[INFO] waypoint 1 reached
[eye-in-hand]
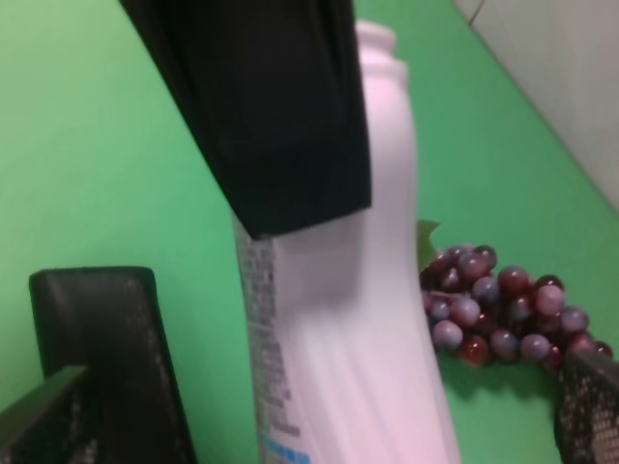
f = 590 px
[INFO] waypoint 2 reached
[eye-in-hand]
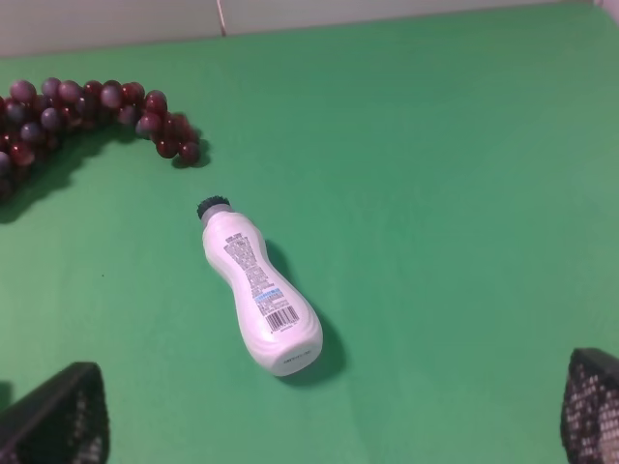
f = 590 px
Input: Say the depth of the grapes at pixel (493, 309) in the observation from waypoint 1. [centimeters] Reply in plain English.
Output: From the lens, the grapes at pixel (493, 309) in the observation from waypoint 1 is about 38.2 centimeters away.
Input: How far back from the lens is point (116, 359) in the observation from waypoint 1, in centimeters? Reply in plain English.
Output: The depth of point (116, 359) in the observation from waypoint 1 is 33.3 centimeters.
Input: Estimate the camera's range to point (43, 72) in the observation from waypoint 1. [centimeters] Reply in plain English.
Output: Measured from the camera, point (43, 72) in the observation from waypoint 1 is 42.9 centimeters away.
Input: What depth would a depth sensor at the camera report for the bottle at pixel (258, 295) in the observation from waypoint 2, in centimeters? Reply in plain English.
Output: The image puts the bottle at pixel (258, 295) in the observation from waypoint 2 at a depth of 38.4 centimeters.
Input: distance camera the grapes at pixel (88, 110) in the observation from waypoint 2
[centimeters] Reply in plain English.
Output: The camera depth at the grapes at pixel (88, 110) in the observation from waypoint 2 is 51.1 centimeters.
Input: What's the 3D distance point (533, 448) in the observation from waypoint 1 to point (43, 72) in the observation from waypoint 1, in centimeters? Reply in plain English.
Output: From point (533, 448) in the observation from waypoint 1 to point (43, 72) in the observation from waypoint 1 it is 43.0 centimeters.
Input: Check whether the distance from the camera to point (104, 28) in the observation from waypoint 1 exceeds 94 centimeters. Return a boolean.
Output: False
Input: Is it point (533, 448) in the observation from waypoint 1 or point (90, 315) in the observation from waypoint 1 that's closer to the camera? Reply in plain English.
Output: Checking point (533, 448) in the observation from waypoint 1 against point (90, 315) in the observation from waypoint 1, the one with less depth is point (90, 315) in the observation from waypoint 1.
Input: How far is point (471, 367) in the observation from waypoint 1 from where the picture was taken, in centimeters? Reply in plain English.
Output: Along the camera's viewing axis, point (471, 367) in the observation from waypoint 1 is 41.1 centimeters out.
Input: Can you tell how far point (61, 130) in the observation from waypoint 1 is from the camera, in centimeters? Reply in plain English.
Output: Relative to the camera, point (61, 130) in the observation from waypoint 1 sits at a depth of 41.5 centimeters.
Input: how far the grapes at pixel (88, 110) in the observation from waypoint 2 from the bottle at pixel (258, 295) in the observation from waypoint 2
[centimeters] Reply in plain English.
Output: The distance of the grapes at pixel (88, 110) in the observation from waypoint 2 from the bottle at pixel (258, 295) in the observation from waypoint 2 is about 24.9 centimeters.
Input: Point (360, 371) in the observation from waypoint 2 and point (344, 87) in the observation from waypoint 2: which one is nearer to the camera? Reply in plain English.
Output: For point (360, 371) in the observation from waypoint 2 versus point (344, 87) in the observation from waypoint 2, closer to the camera is point (360, 371) in the observation from waypoint 2.
